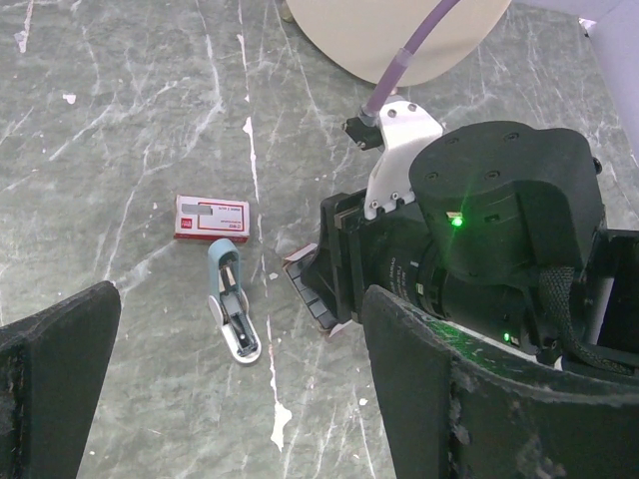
- lateral delta fingertips to the red-and-white box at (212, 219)
- left 3.6 centimeters
- How far must the jaws travel forward to reach the level of the red-and-white box?
- 18.6 centimeters
